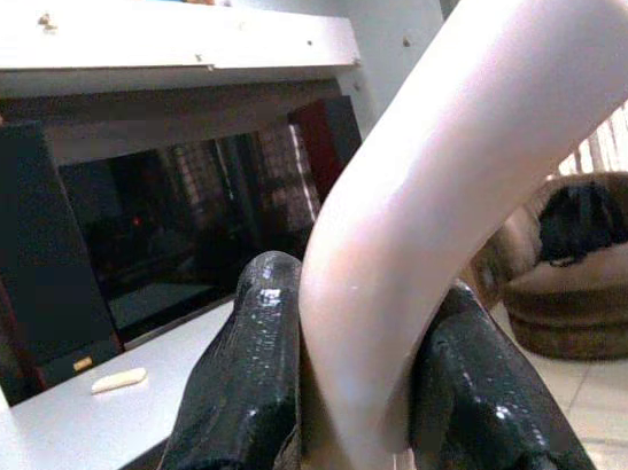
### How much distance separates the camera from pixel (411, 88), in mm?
Approx. 65 millimeters.

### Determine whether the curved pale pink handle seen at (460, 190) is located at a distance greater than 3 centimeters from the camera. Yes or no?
Yes.

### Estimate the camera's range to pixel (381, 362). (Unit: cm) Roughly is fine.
Approx. 7 centimeters.

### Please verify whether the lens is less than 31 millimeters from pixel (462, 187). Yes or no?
No.

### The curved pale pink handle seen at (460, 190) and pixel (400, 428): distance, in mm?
Approx. 38 millimeters.

